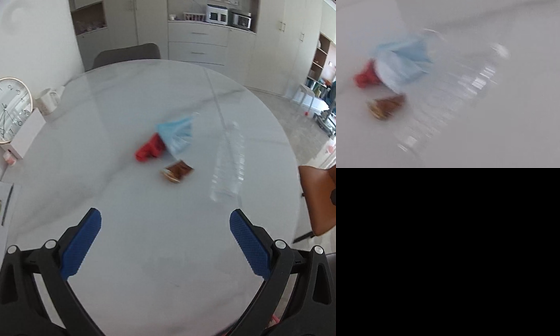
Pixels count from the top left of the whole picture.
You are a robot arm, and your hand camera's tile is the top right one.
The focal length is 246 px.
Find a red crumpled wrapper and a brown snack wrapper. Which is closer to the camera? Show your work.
Red crumpled wrapper: at (365, 78), depth ≈ 43.3 cm
Brown snack wrapper: at (386, 106), depth ≈ 39.0 cm
Comparison: 39.0 < 43.3
Closer to the camera: brown snack wrapper
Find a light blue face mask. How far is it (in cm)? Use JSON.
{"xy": [402, 64], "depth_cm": 40.7}
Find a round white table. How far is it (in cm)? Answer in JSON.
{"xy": [534, 161], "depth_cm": 30.3}
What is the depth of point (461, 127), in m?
0.356
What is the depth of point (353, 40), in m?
0.561
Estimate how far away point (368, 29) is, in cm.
57.4
